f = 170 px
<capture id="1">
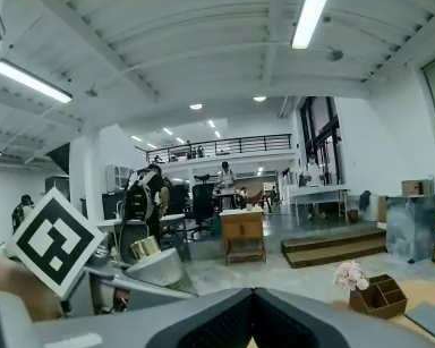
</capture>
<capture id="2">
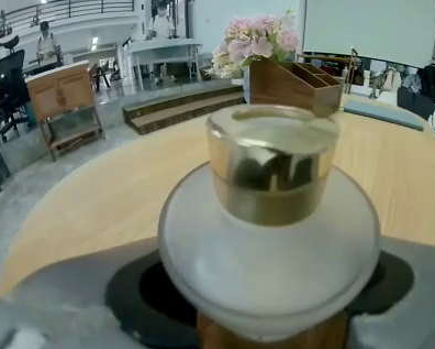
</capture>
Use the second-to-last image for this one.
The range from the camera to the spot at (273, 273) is 1.66 m.
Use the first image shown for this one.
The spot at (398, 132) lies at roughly 1.63 m from the camera.
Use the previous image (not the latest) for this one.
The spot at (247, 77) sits 2.55 m from the camera.
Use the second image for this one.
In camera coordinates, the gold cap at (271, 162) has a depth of 0.06 m.
